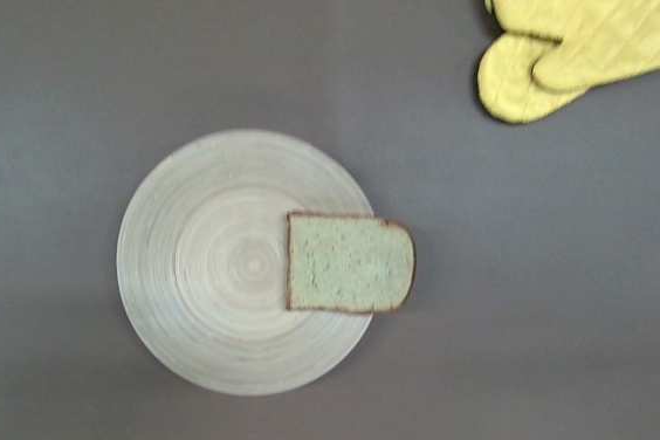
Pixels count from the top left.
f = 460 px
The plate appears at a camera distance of 21.0 in.
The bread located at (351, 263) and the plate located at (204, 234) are 6.9 in apart.
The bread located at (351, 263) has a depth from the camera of 19.7 in.
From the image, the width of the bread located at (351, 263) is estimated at 5.5 in.
